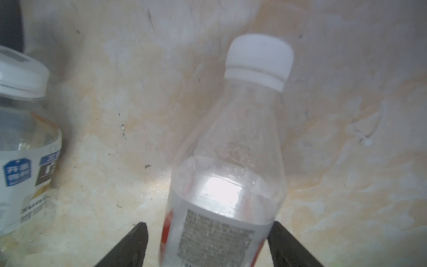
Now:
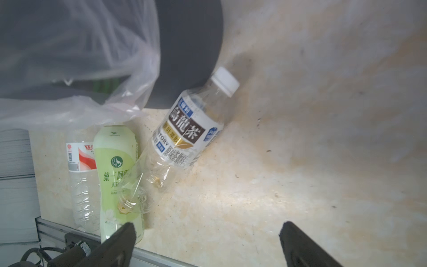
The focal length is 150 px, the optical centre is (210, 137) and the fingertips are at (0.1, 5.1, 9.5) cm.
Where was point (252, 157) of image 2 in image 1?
[129, 178]
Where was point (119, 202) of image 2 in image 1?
out of view
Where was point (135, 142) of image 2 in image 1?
out of view
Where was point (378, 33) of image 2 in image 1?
out of view
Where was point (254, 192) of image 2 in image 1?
[146, 219]
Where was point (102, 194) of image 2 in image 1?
out of view
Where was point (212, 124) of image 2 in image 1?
[7, 157]
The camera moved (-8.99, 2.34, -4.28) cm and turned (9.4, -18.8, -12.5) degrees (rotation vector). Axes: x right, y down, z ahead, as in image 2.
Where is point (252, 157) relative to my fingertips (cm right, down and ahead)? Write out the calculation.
Match in image 1: (129, 178)
Lens distortion: small
With the camera's turn undone = (129, 178) rotated by (-9.4, 18.8, 12.5) degrees = (173, 187)
Parallax in x = 173 - 252 = -79 px
Pixels from centre = 173 - 210 = -37 px
Depth = (focal length × move right - pixels from centre × move ahead) / parallax = (150 × (-8.99) - (-37) × (-4.28)) / (-79) = (-1348.5 - 158.36) / (-79) = -1506.86 / (-79) = 19.1 cm
Right of the camera ≈ 5.3 cm
Down from the camera ≈ 2.3 cm
Offset = (right, down, depth) - fingertips = (5.3, 2.3, 19.1) - (0.1, 5.1, 9.5) = (5.2, -2.8, 9.6) cm
Is that point where the fingertips would close? no
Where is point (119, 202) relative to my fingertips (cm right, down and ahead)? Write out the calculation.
Match in image 1: out of view, so can't triangulate
Estimated depth ≈ 22.2 cm
Right of the camera ≈ -13.5 cm
Down from the camera ≈ 8.9 cm
Offset = (right, down, depth) - fingertips = (-13.5, 8.9, 22.2) - (0.1, 5.1, 9.5) = (-13.6, 3.8, 12.7) cm
Is that point where the fingertips would close? no
